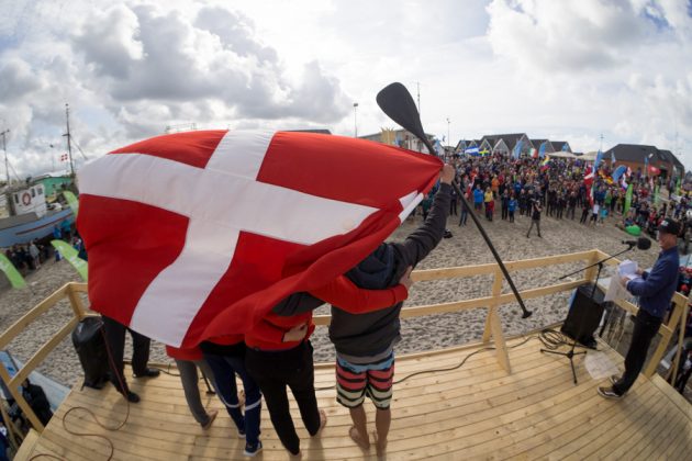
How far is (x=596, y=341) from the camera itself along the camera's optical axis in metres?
4.14

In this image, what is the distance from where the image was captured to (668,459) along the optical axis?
288 cm

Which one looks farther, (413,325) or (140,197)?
(413,325)

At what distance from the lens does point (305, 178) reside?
2.24m

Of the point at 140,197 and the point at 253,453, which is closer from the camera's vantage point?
the point at 140,197

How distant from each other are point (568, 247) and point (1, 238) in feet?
113

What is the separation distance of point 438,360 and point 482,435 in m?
0.93

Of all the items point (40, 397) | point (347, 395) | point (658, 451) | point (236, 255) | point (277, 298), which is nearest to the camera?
point (277, 298)

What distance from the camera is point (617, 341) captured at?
5289mm

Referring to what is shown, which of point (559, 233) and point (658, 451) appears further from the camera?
point (559, 233)

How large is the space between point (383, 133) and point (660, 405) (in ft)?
72.8

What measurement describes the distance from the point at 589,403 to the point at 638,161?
75.9 metres

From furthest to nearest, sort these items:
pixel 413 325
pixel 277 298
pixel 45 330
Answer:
pixel 45 330, pixel 413 325, pixel 277 298

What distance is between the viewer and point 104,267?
2.13 metres

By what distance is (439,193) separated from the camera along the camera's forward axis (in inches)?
96.3

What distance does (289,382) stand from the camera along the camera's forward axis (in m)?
2.25

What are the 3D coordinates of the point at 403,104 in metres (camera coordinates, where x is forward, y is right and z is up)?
(2.38, 0.41, 0.90)

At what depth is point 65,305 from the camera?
45.9 feet

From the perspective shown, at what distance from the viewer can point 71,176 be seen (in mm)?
42500

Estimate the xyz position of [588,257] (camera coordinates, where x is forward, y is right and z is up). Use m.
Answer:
(4.33, 3.13, -0.35)

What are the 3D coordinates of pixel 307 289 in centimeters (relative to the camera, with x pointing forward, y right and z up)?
(167, -20, -29)

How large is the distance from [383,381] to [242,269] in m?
1.26

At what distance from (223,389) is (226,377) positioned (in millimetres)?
121
